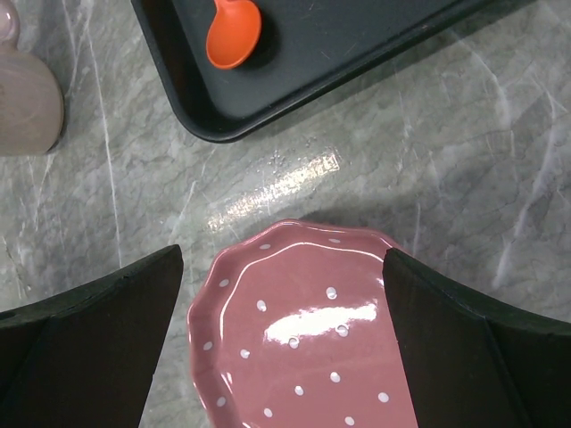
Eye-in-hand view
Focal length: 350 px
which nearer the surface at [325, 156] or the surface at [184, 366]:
the surface at [325, 156]
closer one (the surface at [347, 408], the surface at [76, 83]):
the surface at [347, 408]
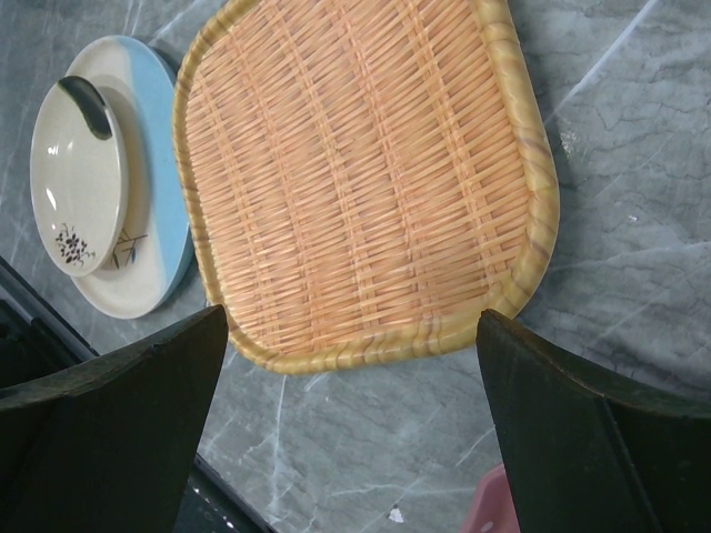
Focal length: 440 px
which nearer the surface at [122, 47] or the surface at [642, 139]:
the surface at [642, 139]
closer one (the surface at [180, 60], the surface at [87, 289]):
the surface at [180, 60]
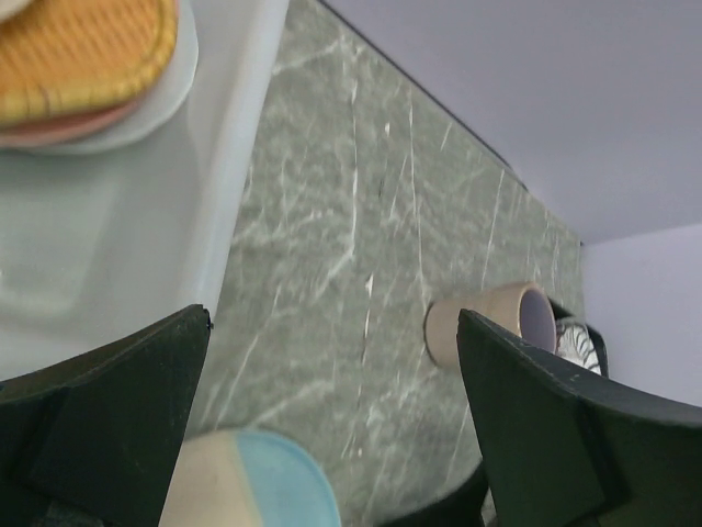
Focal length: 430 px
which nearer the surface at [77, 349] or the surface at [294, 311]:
the surface at [77, 349]
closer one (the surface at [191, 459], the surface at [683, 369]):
the surface at [191, 459]
